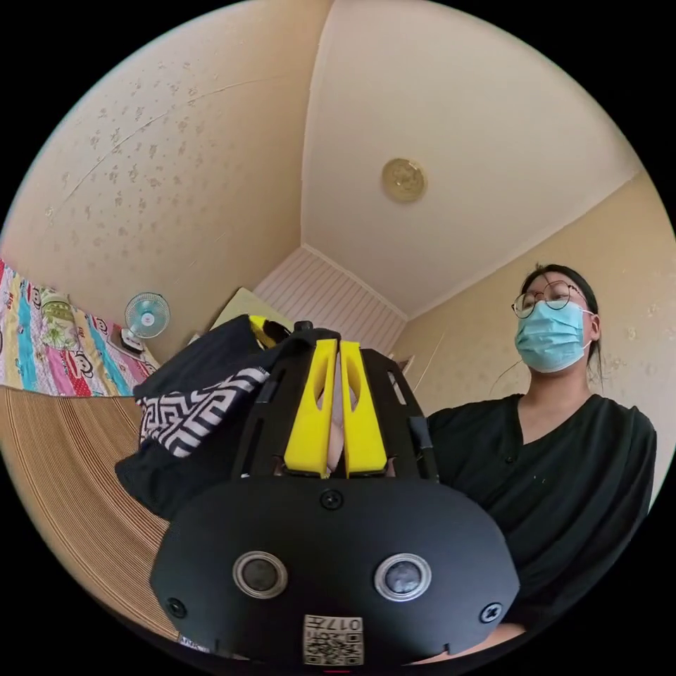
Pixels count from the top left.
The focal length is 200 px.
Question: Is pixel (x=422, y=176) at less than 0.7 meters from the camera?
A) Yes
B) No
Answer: B

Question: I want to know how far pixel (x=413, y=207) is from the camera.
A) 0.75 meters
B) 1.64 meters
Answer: B

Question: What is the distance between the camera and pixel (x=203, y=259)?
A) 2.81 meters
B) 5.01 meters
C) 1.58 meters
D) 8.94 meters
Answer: C

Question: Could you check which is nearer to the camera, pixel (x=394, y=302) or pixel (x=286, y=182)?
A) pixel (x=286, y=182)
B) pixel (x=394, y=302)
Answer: A

